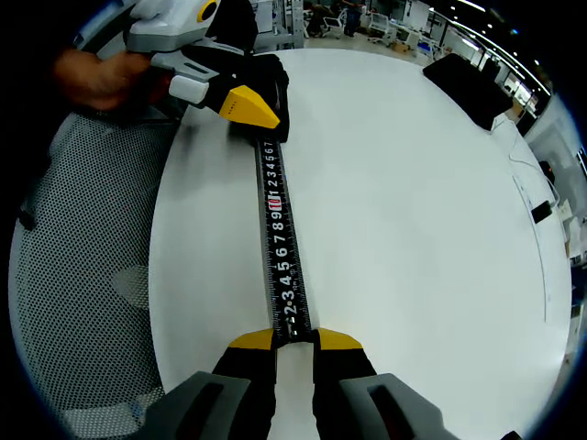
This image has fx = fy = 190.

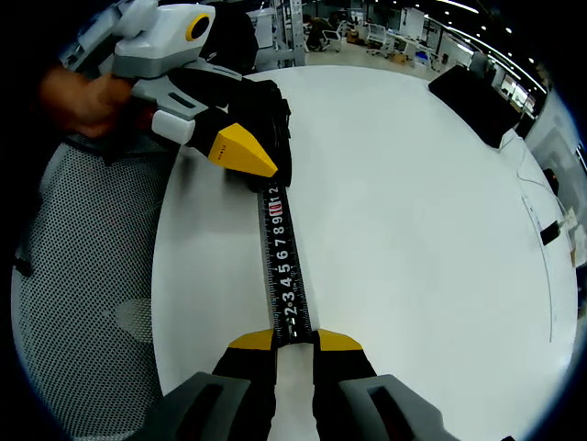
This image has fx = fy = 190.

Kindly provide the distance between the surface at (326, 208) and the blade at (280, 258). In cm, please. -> 7.0 cm
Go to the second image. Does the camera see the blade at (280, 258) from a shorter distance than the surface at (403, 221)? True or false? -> true
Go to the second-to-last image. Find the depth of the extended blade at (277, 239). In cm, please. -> 12.8 cm
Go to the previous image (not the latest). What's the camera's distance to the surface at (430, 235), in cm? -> 14.9 cm
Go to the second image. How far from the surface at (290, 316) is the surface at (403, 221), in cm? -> 12.9 cm
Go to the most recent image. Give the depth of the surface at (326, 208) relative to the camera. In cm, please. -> 16.8 cm
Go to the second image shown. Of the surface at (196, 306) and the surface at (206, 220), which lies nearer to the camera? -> the surface at (196, 306)
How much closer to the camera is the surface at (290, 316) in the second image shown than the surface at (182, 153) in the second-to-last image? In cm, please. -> 8.3 cm
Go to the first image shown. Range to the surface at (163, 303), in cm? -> 13.4 cm
